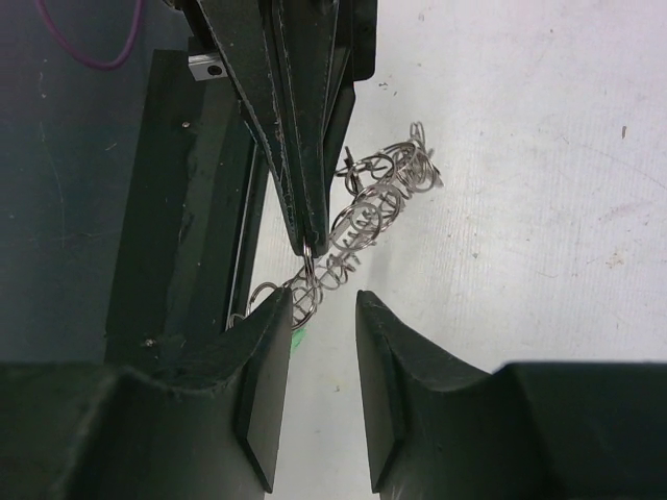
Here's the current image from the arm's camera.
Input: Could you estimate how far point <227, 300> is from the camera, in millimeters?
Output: 435 mm.
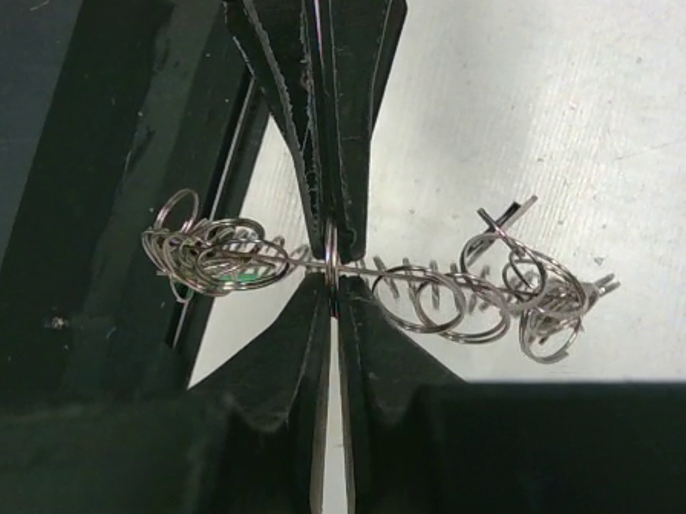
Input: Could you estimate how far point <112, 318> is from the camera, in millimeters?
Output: 409 mm.
